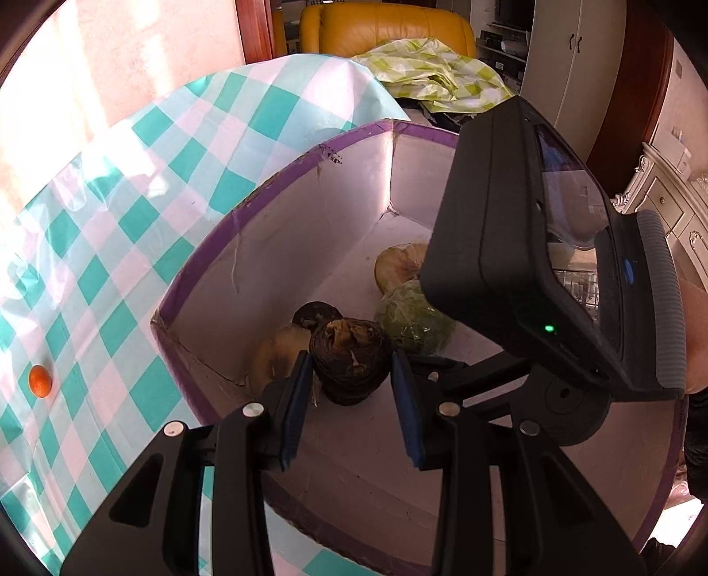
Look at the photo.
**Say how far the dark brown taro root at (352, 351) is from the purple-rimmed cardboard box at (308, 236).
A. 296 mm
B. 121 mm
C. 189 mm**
B

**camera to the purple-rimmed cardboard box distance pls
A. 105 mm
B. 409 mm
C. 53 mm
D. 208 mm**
D

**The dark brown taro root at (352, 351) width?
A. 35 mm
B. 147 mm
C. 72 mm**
A

